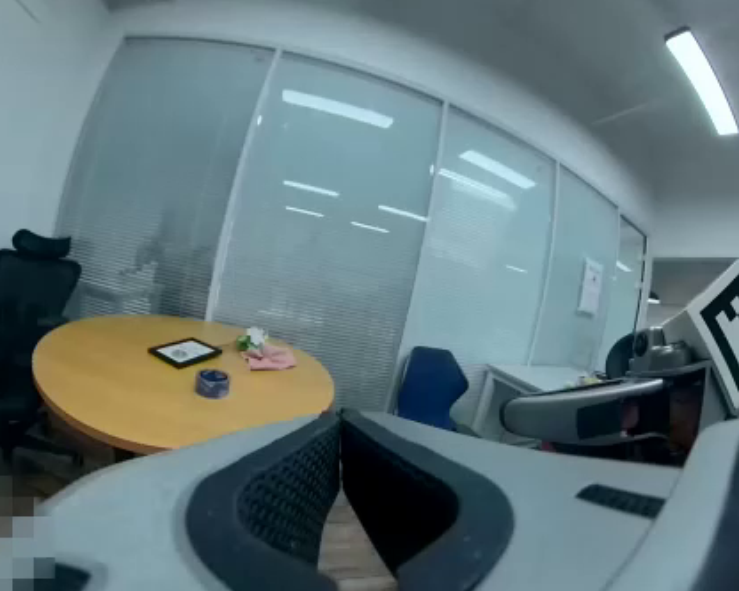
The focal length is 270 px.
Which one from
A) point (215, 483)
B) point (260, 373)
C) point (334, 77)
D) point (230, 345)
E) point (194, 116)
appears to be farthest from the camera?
point (334, 77)

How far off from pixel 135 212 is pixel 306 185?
947mm

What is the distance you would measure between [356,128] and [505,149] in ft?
3.499

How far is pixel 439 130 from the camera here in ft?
4.900

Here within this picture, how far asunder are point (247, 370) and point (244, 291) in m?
0.588

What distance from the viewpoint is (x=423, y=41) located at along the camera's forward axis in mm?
1410

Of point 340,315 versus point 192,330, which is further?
point 340,315

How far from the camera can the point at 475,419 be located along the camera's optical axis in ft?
5.766

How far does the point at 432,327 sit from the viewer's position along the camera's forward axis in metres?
1.605

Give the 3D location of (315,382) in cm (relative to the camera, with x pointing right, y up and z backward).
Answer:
(-17.8, -29.8, -88.0)

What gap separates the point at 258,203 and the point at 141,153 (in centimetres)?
75.0

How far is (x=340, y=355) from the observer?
4.795ft

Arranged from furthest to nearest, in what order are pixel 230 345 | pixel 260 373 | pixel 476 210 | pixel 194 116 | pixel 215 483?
pixel 476 210 → pixel 194 116 → pixel 230 345 → pixel 260 373 → pixel 215 483

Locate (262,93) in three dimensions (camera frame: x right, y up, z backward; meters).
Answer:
(-0.562, 1.124, -1.173)

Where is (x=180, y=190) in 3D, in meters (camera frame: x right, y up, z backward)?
(-0.975, 0.547, -1.125)

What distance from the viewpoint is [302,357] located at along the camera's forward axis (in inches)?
43.05

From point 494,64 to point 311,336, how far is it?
2.363 meters

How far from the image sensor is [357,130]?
1353 mm

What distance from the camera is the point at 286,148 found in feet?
4.119

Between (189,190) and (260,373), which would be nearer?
(260,373)

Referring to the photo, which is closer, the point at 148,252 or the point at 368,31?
the point at 148,252

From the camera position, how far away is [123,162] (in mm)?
994

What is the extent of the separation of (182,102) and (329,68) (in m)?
0.879
